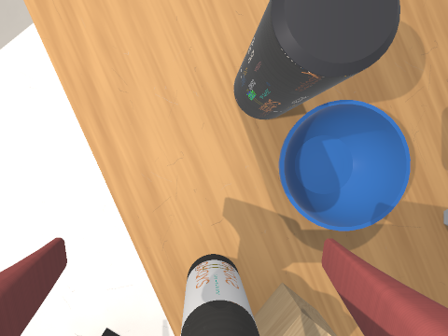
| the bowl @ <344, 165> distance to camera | 25.1 cm. |
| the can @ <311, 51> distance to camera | 11.3 cm. |
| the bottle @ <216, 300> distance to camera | 16.6 cm. |
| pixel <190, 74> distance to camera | 24.0 cm. |
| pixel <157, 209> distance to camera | 24.2 cm. |
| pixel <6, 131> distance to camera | 22.8 cm. |
